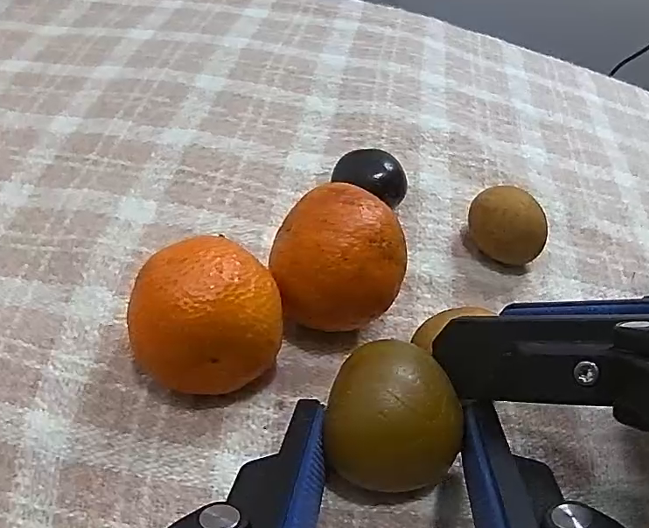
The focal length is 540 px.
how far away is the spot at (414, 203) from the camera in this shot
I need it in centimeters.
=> 18.6 cm.
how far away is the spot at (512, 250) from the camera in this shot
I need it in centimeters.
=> 16.4 cm.
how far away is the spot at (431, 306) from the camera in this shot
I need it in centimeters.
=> 15.8 cm.
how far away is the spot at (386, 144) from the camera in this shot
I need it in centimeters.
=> 20.3 cm.
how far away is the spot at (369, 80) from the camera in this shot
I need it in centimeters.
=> 23.1 cm.
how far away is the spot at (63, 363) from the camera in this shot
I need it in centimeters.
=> 12.4 cm.
